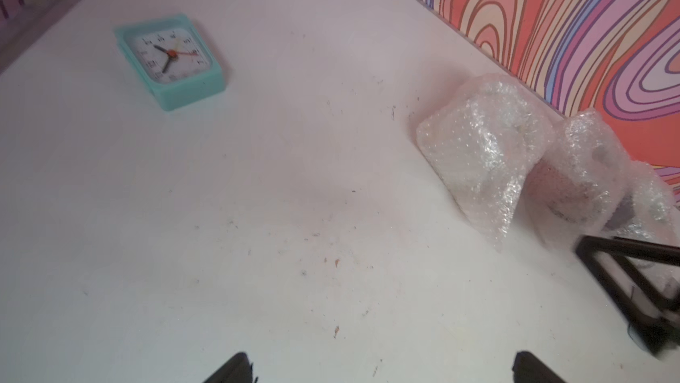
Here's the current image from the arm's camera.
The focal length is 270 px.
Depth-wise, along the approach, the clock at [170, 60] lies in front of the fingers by 207 millimeters.
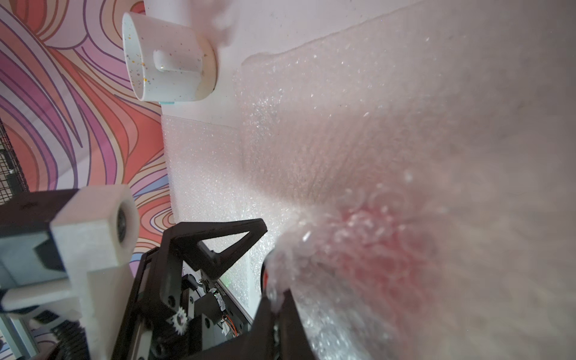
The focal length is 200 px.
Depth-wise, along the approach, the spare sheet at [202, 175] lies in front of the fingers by 309 millimeters.
